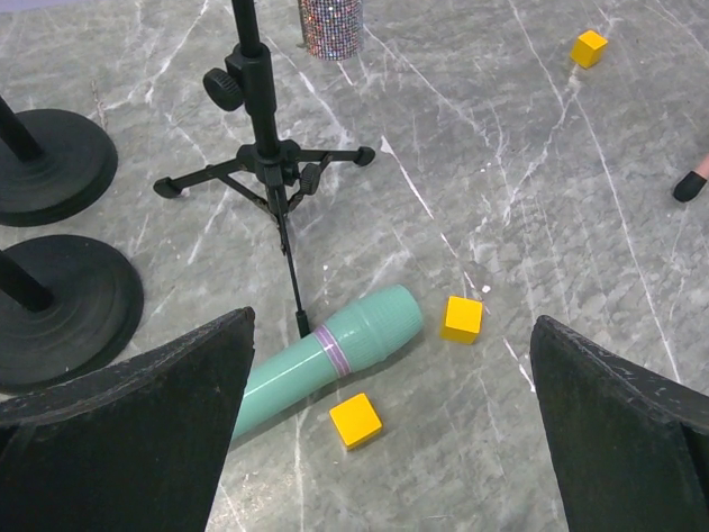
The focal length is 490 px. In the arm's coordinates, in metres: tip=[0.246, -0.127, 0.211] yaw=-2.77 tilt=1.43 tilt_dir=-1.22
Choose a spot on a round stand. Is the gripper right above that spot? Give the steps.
Round stand: at (20, 351)
Going straight down, the gripper lands at: (363, 442)
Error right in the image: about -0.221 m
Error up in the image: about 0.046 m
Image right, in the arm's axes = (cos(yaw), sin(yaw)) = (cos(-2.77), sin(-2.77)) = (-0.932, -0.363)
Image up, in the arm's axes = (-sin(yaw), cos(yaw)) = (0.363, -0.932)
Move = error right * image right + error up * image up = -0.221 * (-0.932, -0.363) + 0.046 * (0.363, -0.932) = (0.223, 0.037) m
Target = tip + move = (0.246, -0.127) + (0.223, 0.037) = (0.469, -0.090) m
Length of the move = sqrt(0.223^2 + 0.037^2) = 0.226 m
Lined up (within 0.02 m)? 0.226 >= 0.02, so no
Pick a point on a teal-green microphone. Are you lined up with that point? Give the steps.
Teal-green microphone: at (378, 323)
Going straight down, the gripper lands at: (363, 442)
Error right in the image: about 0.004 m
Error up in the image: about 0.070 m
Image right, in the arm's axes = (cos(yaw), sin(yaw)) = (cos(-2.77), sin(-2.77)) = (-0.932, -0.363)
Image up, in the arm's axes = (-sin(yaw), cos(yaw)) = (0.363, -0.932)
Move = error right * image right + error up * image up = 0.004 * (-0.932, -0.363) + 0.070 * (0.363, -0.932) = (0.022, -0.067) m
Target = tip + move = (0.246, -0.127) + (0.022, -0.067) = (0.268, -0.194) m
Length of the move = sqrt(0.022^2 + (-0.067)^2) = 0.071 m
Lined up (within 0.02 m)? 0.071 >= 0.02, so no
